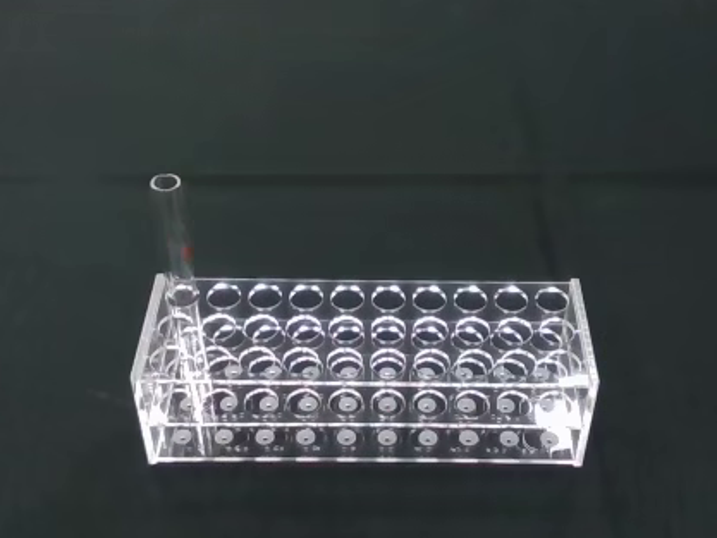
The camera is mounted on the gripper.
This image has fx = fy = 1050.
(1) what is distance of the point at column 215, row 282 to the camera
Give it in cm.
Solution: 62.2 cm from the camera.
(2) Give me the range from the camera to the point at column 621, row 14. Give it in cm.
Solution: Around 100.6 cm.
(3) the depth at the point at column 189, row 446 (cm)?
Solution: Maybe 62.2 cm.
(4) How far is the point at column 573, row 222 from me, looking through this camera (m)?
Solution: It's roughly 0.776 m from the lens.
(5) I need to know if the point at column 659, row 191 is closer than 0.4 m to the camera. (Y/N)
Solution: N
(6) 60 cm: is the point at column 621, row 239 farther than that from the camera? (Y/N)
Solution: Y
